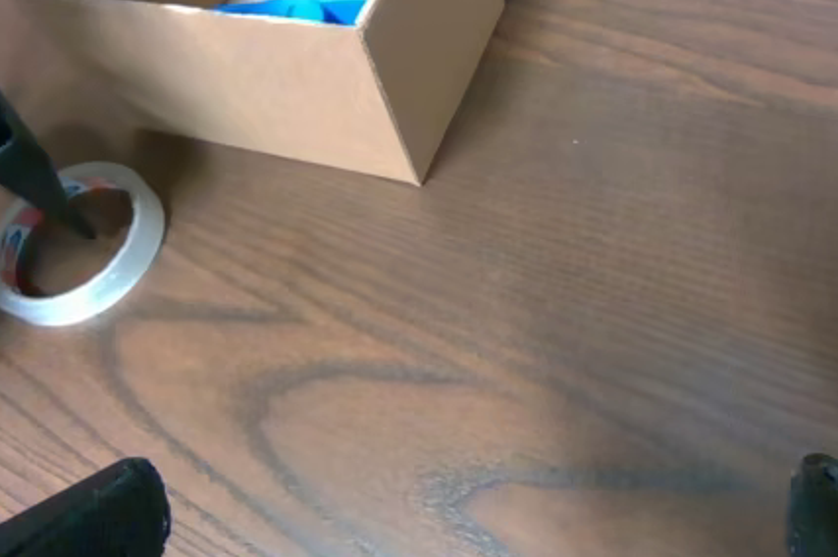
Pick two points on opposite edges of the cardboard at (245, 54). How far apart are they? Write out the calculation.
Actual size: about 20.4 cm
Edges: (77, 54), (479, 54)
Size in pixels = 479 - 77 = 402 px
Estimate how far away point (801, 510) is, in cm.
9.2
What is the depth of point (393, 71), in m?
0.267
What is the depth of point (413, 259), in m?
0.300
